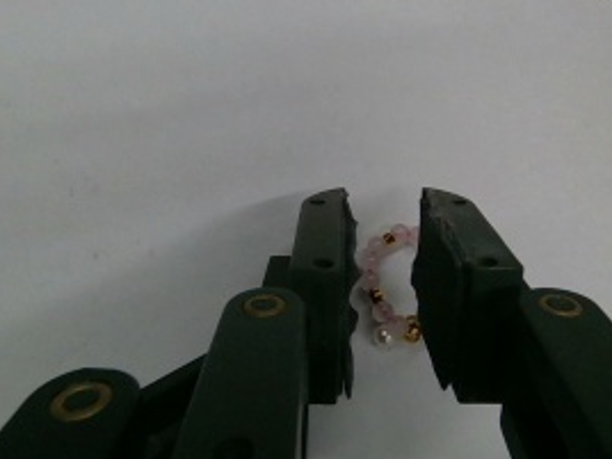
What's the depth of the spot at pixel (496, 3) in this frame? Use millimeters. 142 millimeters
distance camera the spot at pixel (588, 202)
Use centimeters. 13 centimeters
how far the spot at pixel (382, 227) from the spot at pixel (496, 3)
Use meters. 0.08 meters
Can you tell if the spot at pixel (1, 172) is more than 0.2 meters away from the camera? no
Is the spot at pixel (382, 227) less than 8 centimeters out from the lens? no
